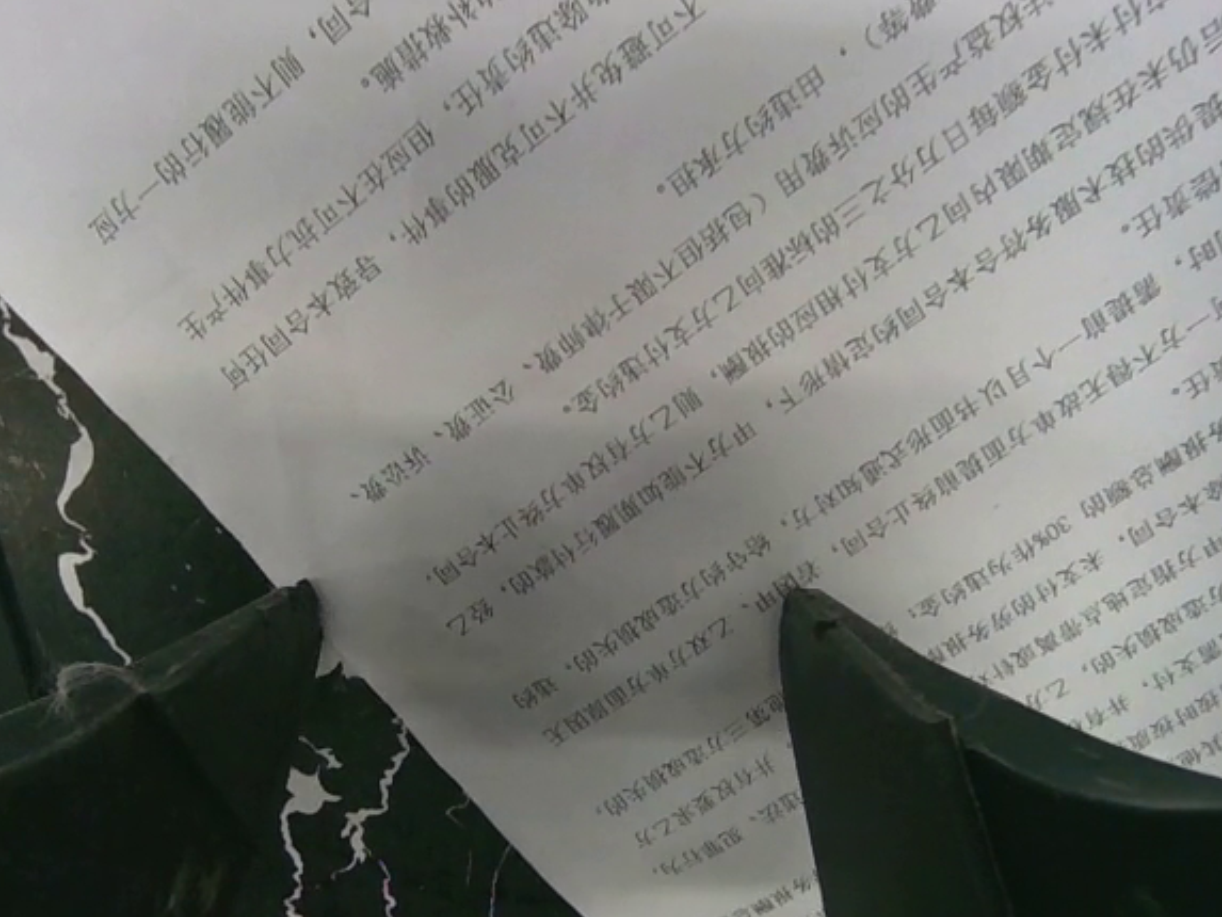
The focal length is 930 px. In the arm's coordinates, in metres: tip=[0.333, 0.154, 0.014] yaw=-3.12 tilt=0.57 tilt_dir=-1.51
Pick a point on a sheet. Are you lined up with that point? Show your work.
Sheet: at (630, 303)
Going straight down, the gripper lands at: (542, 600)
Offset right in the image: about 0.014 m
Offset up in the image: about 0.049 m
Image right, in the arm's axes = (cos(yaw), sin(yaw)) = (cos(-3.12), sin(-3.12)) = (-1.000, -0.022)
Image up, in the arm's axes = (-sin(yaw), cos(yaw)) = (0.022, -1.000)
Move = offset right * image right + offset up * image up = 0.014 * (-1.000, -0.022) + 0.049 * (0.022, -1.000) = (-0.013, -0.049) m
Target = tip + move = (0.333, 0.154) + (-0.013, -0.049) = (0.320, 0.105) m
Length of the move = sqrt((-0.013)^2 + (-0.049)^2) = 0.051 m
Lined up (within 0.02 m)? 0.051 >= 0.02, so no
